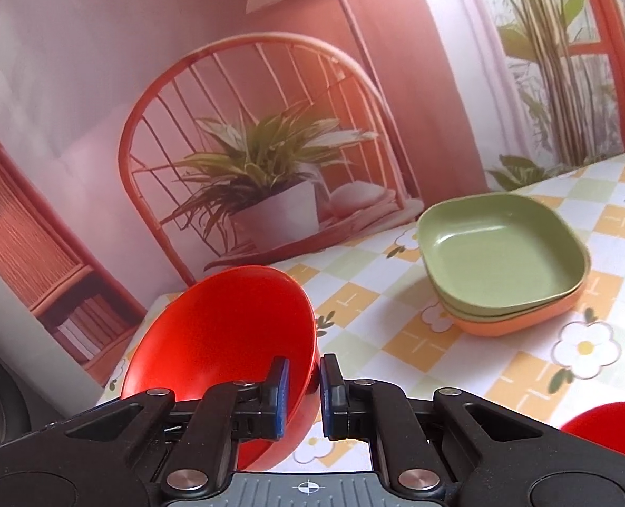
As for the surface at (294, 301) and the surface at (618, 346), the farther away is the surface at (618, 346).
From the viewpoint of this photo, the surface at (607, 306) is 10 inches away.
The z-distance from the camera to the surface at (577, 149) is 21 inches.
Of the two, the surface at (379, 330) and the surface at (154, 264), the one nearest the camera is the surface at (379, 330).
